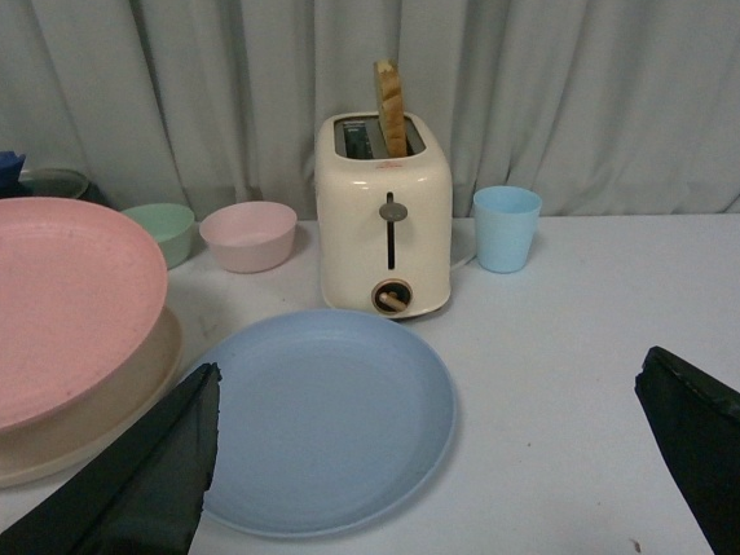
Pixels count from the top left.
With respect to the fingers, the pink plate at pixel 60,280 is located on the left.
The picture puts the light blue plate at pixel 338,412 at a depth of 422 mm.
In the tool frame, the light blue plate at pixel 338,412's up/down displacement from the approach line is 256 mm down.
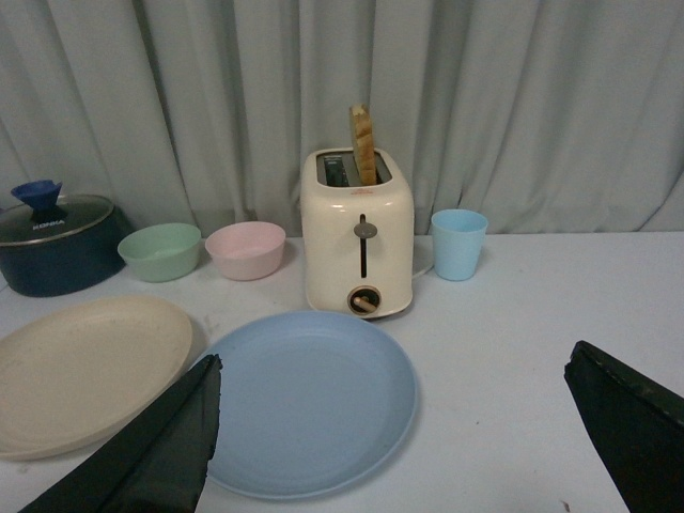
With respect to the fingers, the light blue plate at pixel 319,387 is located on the left.
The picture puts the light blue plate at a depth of 432 mm.
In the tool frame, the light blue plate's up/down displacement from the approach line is 257 mm down.
